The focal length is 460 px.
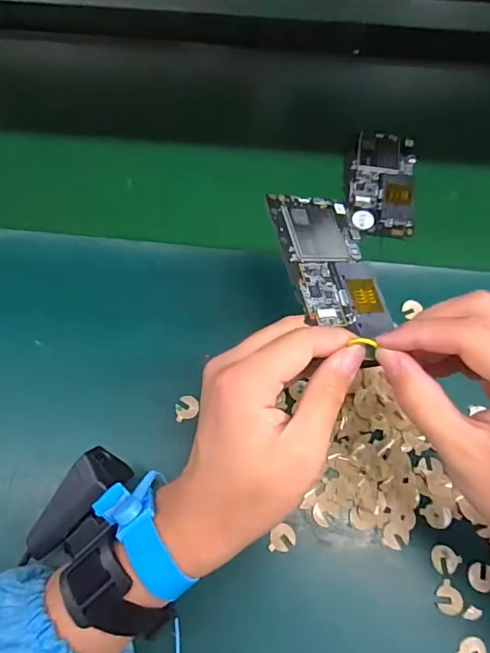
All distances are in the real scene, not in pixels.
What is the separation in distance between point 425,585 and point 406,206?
0.317 m

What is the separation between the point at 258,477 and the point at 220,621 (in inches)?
5.38

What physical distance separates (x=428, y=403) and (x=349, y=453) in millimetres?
121

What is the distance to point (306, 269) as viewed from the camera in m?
0.293

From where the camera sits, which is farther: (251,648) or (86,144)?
(86,144)

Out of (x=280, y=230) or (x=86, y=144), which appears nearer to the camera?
(x=280, y=230)

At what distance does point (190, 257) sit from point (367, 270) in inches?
6.87

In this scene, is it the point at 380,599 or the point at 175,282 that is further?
the point at 175,282

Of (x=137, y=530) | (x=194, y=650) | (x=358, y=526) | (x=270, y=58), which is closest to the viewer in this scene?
(x=137, y=530)

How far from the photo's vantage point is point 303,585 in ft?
1.032

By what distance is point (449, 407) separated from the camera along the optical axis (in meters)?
0.232

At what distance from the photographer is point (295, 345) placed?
24.4cm

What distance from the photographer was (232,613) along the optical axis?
0.999 ft

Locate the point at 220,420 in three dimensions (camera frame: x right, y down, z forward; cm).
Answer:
(-1.2, 4.8, 23.4)

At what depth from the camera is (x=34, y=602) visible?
9.89 inches

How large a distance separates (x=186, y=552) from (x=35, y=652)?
88 millimetres

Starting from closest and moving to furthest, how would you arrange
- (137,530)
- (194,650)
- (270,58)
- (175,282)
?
(137,530) < (194,650) < (175,282) < (270,58)

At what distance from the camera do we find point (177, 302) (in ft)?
1.376

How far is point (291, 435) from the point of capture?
238mm

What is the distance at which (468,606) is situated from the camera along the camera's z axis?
0.307 m

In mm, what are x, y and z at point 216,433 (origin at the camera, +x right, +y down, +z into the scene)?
(-15, 55, 236)

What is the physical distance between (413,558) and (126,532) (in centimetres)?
19.8

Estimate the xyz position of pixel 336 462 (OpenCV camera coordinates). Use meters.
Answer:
(0.067, 0.100, 0.340)
